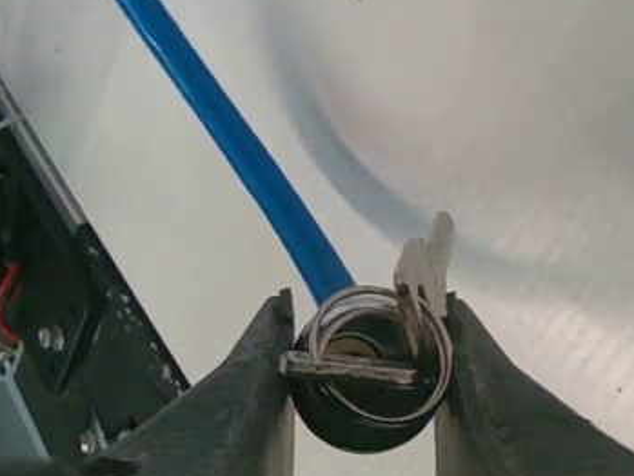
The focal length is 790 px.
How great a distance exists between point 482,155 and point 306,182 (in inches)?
2.89

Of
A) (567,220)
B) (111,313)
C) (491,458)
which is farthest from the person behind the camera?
(111,313)

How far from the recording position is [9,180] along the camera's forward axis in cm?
41.7

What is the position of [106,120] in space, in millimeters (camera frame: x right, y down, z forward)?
(-96, -54, 367)

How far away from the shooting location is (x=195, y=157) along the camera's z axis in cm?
31.7

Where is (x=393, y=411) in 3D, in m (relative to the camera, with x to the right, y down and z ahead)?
(0.012, 0.027, 0.122)

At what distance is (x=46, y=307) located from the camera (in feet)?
1.315

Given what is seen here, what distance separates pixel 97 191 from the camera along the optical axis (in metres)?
0.377

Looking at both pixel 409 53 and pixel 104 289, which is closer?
pixel 409 53

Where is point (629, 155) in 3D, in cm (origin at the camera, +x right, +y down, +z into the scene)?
(7.6, -2.0, 18.5)

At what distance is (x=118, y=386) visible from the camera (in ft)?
1.206

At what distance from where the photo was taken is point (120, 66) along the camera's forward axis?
355 millimetres

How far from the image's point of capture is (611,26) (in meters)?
0.185

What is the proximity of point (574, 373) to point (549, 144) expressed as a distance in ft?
0.196

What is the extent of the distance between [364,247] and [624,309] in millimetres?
88

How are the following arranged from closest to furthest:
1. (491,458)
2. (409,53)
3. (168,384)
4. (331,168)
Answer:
(491,458)
(409,53)
(331,168)
(168,384)

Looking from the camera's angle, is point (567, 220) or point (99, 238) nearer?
point (567, 220)

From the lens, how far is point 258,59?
0.284m

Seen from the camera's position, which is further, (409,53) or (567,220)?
(409,53)

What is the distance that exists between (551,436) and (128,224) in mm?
298

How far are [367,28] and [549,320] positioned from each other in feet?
0.350

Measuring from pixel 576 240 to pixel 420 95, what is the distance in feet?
0.214

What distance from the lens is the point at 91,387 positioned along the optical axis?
385 millimetres
